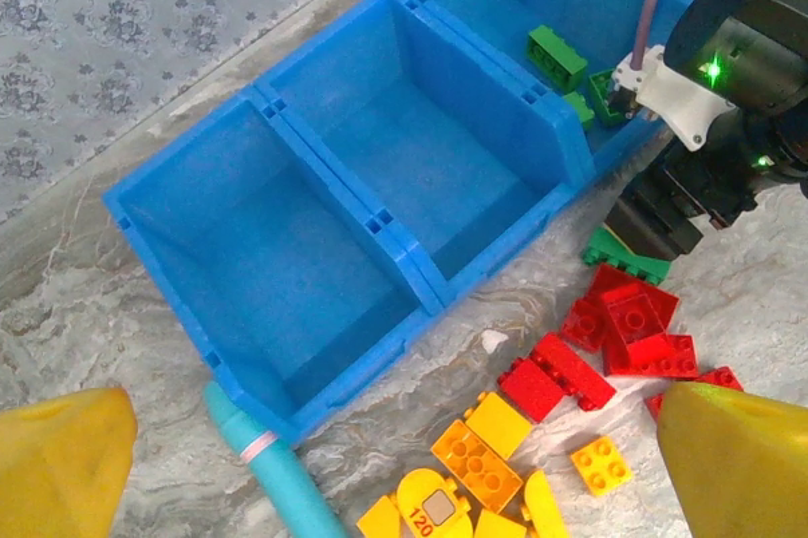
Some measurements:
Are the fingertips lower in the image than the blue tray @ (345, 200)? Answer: yes
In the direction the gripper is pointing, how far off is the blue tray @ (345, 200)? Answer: 28.4 cm
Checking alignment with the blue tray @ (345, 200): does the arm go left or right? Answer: left
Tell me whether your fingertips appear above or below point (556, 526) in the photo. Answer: above
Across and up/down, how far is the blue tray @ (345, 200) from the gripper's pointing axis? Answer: left 3.4 cm, down 8.3 cm
